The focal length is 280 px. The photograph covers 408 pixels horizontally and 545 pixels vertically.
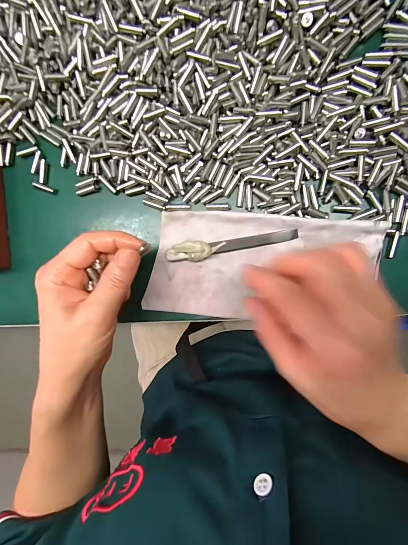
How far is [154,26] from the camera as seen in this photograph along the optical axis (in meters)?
0.221

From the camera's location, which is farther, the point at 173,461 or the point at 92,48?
the point at 92,48

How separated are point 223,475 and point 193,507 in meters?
0.022

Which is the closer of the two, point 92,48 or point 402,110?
point 402,110

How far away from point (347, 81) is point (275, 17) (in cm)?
7.3

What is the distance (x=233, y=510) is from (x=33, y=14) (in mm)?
390

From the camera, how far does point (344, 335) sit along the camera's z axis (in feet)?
0.455

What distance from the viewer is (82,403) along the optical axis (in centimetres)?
22.4

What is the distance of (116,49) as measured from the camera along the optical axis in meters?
0.233

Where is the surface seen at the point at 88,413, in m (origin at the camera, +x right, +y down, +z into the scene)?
(-0.095, 0.117, 0.239)

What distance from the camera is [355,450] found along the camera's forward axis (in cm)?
17.2

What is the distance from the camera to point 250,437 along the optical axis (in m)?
0.183

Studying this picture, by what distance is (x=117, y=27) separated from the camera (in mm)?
225

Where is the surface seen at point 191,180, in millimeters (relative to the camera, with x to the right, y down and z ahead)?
(-10, -78, 240)

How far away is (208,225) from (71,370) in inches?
5.89

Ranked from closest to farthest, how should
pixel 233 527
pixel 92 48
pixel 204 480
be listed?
pixel 233 527, pixel 204 480, pixel 92 48

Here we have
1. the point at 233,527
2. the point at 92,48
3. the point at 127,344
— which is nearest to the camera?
the point at 233,527

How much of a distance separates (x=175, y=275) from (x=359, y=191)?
167mm

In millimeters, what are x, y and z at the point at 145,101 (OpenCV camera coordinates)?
(-48, -144, 237)

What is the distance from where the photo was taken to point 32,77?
0.260 meters

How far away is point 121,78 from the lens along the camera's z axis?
23.4 cm

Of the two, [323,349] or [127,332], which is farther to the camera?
[127,332]

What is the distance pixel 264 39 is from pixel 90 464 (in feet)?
1.269
